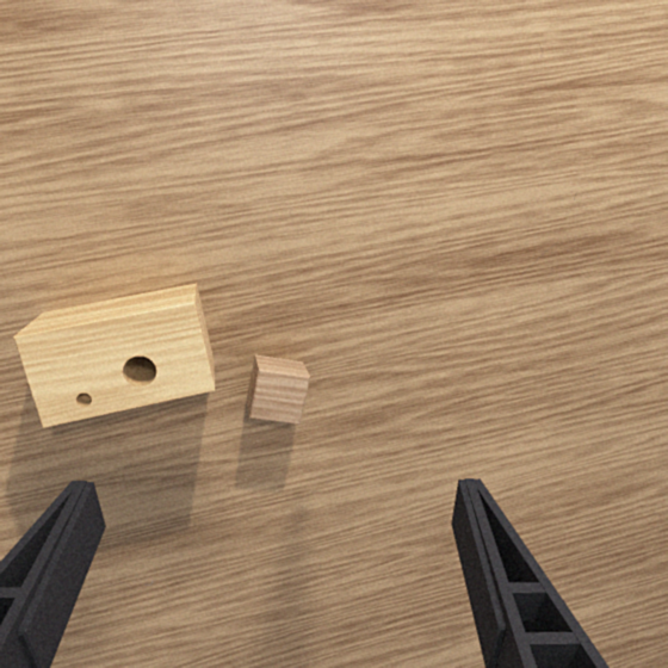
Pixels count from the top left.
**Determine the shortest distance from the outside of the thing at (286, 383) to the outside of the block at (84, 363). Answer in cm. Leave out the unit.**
2.0

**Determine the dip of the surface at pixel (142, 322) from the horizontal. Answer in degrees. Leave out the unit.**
0

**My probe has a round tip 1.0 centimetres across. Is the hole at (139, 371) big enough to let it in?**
yes

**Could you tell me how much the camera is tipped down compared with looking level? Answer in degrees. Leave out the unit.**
71

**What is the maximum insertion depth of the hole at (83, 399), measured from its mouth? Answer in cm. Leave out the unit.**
0.8

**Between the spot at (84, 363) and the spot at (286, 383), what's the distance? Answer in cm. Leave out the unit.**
9.1

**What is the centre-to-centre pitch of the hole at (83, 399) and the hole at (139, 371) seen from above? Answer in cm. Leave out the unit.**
2.6

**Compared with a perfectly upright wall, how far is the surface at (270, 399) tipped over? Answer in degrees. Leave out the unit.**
90

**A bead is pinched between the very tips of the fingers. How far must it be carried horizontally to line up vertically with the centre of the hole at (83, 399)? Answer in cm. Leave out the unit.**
6.9

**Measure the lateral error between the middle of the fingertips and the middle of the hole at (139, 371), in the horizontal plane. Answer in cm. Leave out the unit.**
4.4

